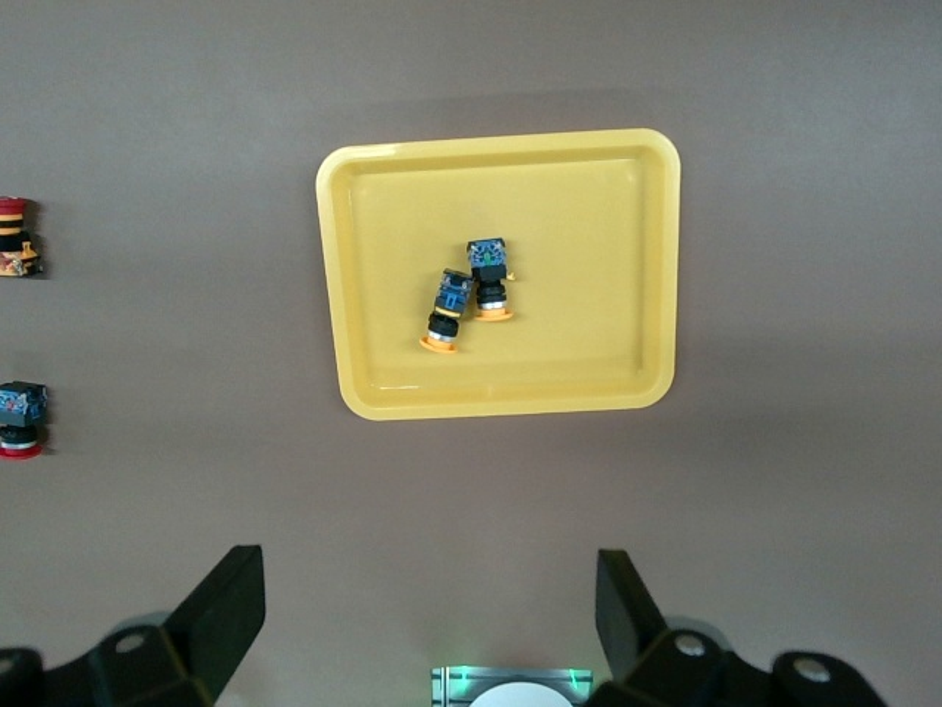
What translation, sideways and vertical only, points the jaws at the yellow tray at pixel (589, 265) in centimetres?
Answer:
12.9 cm right, then 10.2 cm up.
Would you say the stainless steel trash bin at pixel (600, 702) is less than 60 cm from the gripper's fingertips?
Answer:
No stainless steel trash bin in this image.
